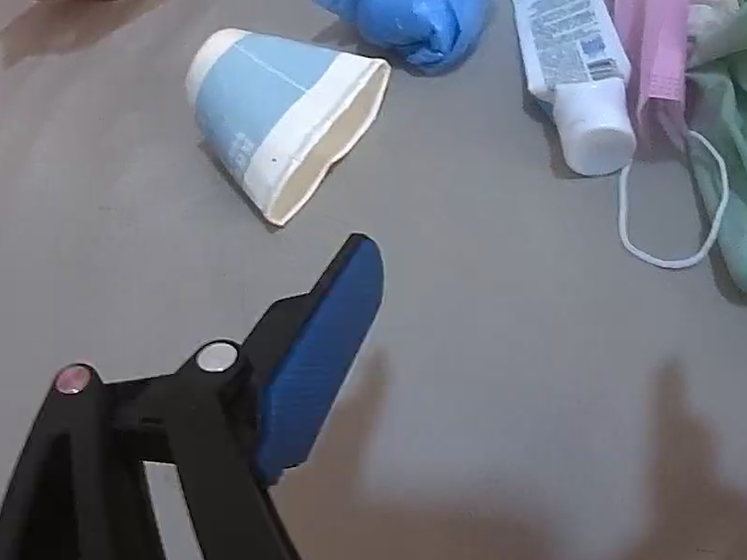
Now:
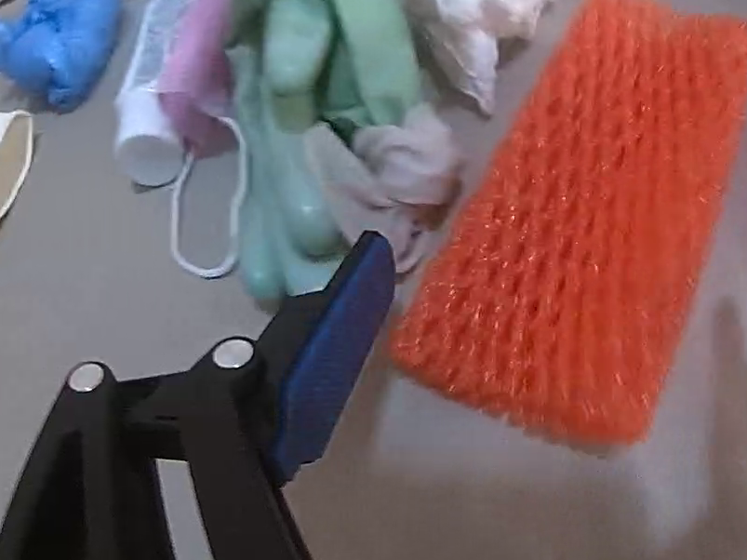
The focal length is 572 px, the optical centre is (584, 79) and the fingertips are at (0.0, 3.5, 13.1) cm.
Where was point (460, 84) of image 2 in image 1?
out of view
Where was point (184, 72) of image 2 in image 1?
[676, 83]
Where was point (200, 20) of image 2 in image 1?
[677, 39]
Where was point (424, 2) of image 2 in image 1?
out of view
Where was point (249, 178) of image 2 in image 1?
[733, 188]
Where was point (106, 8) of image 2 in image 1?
out of view
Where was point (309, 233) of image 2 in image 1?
out of view
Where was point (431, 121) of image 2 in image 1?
out of view
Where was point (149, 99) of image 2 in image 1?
[612, 96]
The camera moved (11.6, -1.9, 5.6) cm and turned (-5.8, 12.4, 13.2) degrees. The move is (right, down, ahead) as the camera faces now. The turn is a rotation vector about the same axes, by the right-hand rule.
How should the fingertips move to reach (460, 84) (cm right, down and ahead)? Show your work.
Same point in image 1: out of view, so can't triangulate
Estimated depth ~ 18.1 cm
Right of the camera = (x - centre x) * depth / focal length = (460 - 584) * 18.1 / 572 = -3.9 cm
Down from the camera = (y - centre y) * depth / focal length = (84 - 79) * 18.1 / 572 = 0.2 cm
From the fingertips = (right, down, depth) - fingertips = (-3.9, 0.2, 18.1) - (0.0, 3.5, 13.1) = (-3.9, -3.3, 5.0) cm
If I closed now, would that point be between the fingertips? no
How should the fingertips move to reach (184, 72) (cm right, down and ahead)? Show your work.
Same point in image 1: (676, 83)
Lens distortion: too large to triangulate
Estimated depth ~ 15.3 cm
Right of the camera ~ -13.0 cm
Down from the camera ~ -0.2 cm
From the fingertips = (right, down, depth) - fingertips = (-13.0, -0.2, 15.3) - (0.0, 3.5, 13.1) = (-13.0, -3.7, 2.2) cm
If I closed now, would that point be between the fingertips? no
